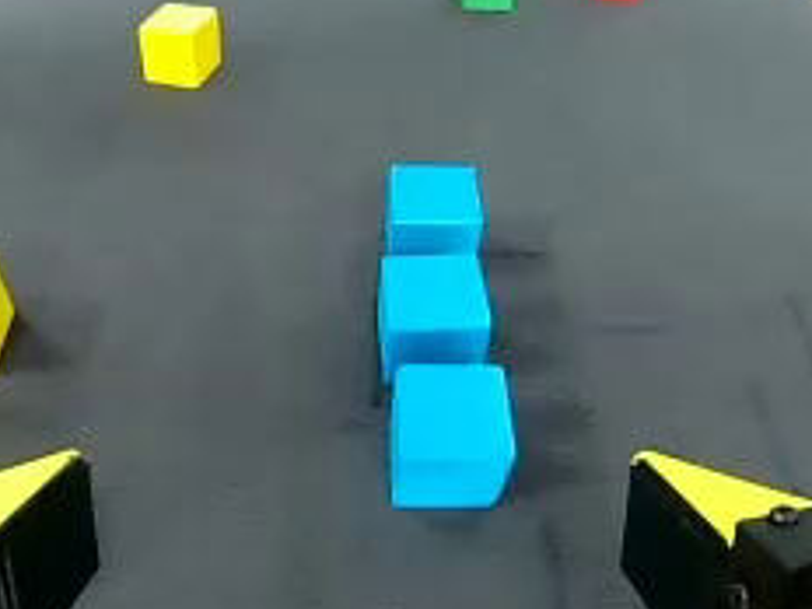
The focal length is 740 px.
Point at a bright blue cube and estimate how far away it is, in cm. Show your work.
Pixel: (453, 449)
Edges: (393, 437), (512, 437)
Apparent span = 512 - 393 = 119 px
Physical span: about 3.0 cm
Depth = focal length * physical span / apparent span = 740 * 3.0 / 119 = 18.7 cm
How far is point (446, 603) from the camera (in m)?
0.172
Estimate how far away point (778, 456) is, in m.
0.205
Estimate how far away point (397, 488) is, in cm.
18.8
